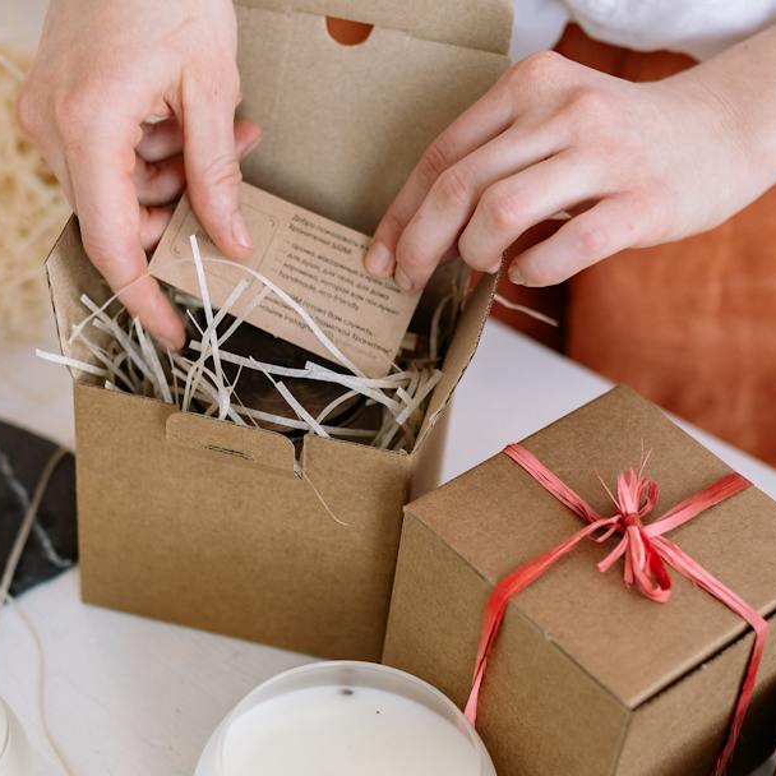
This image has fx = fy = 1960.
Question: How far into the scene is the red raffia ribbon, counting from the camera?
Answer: 537 mm.

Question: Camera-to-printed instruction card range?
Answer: 604 mm.

